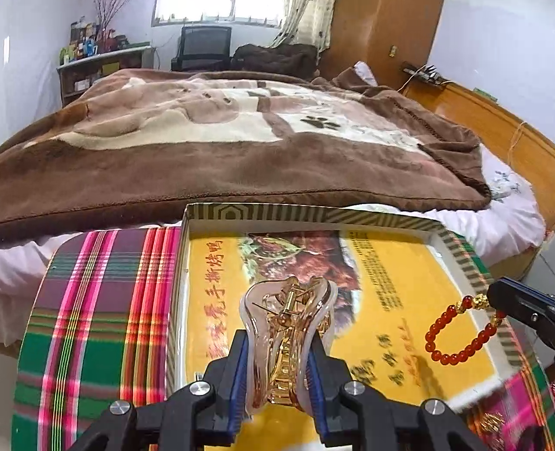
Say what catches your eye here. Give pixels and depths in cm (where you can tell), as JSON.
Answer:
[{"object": "wooden wardrobe", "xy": [386, 16]}, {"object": "window", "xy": [215, 3]}, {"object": "bed", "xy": [238, 146], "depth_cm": 56.7}, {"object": "red bead bracelet", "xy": [457, 332]}]

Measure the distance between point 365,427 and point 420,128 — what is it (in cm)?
139.3

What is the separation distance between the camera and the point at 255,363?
102 millimetres

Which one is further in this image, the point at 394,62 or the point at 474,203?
the point at 394,62

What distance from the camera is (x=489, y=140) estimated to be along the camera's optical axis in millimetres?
1129

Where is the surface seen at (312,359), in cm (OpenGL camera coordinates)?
(1.3, -5.0, -9.0)

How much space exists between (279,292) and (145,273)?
0.16 meters

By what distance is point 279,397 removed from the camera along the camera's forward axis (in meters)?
0.10

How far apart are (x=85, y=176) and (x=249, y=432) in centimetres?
46.7

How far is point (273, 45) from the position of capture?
1981 mm

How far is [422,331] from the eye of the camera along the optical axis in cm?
21.8

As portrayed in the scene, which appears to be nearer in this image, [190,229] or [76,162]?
[190,229]

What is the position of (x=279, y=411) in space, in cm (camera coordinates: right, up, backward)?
(0.2, -12.6, -15.0)

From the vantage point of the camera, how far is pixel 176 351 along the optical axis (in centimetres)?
16.6

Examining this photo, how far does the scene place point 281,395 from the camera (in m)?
0.10

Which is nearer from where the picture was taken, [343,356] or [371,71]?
[343,356]

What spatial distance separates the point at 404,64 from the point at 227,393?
7.291 ft

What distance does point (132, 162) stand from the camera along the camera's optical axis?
17.74 inches
